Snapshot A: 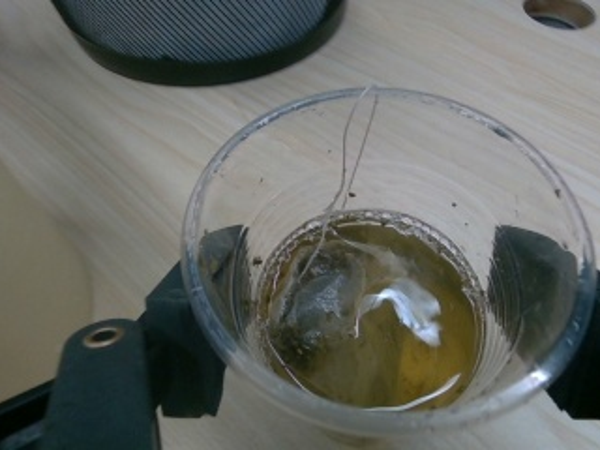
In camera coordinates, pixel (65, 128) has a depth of 22.7 centimetres.
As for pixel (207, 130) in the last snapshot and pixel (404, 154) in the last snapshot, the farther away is pixel (207, 130) in the last snapshot.
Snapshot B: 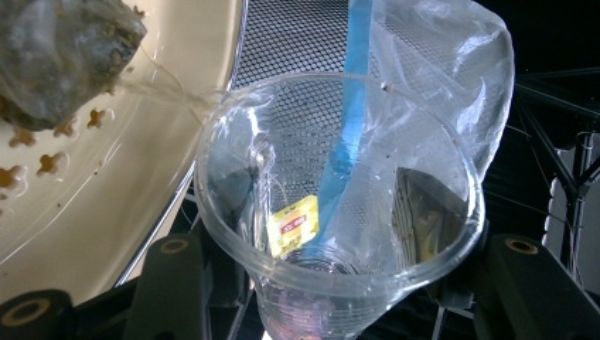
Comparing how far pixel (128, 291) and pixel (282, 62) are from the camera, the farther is pixel (282, 62).
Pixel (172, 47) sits 10.7 centimetres from the camera.
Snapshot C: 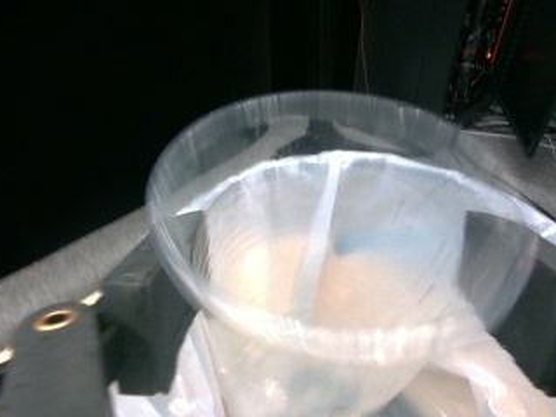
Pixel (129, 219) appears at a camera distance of 147.1 centimetres.
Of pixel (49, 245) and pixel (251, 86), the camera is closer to pixel (49, 245).
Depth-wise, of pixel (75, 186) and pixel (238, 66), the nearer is pixel (75, 186).
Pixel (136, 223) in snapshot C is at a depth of 145.3 centimetres.
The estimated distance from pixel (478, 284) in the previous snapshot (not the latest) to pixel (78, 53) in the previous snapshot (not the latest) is 11.3 centimetres.
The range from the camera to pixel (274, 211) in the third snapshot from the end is 11.1 centimetres.
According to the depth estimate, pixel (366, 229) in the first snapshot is 12.7 centimetres from the camera.
